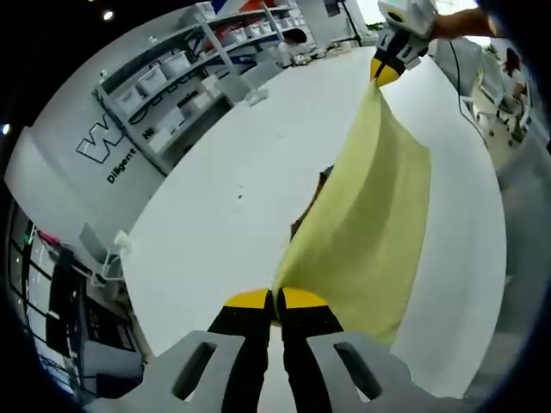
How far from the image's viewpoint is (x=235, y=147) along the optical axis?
24.26 inches

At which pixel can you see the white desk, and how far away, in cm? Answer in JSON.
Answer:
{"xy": [224, 206], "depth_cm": 44.2}

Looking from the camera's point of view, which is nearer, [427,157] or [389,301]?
[389,301]

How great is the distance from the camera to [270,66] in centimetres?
121.2

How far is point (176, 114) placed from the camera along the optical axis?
5.862 feet

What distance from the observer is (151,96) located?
126.0 centimetres

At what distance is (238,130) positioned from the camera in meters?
0.706

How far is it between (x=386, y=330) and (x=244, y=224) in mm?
323

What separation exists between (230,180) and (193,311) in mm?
356

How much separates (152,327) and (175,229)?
0.992 feet

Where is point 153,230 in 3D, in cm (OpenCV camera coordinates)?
(-46.1, 8.9, 55.4)

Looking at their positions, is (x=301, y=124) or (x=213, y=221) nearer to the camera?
(x=213, y=221)

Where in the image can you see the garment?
[372, 232]

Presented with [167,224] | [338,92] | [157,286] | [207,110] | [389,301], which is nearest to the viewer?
[389,301]

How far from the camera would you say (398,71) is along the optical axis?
0.582 feet

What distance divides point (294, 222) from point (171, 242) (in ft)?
1.218

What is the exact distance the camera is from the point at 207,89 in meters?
1.822

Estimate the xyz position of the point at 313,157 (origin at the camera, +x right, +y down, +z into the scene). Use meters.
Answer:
(0.082, -0.115, 0.414)

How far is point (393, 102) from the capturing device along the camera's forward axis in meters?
0.425
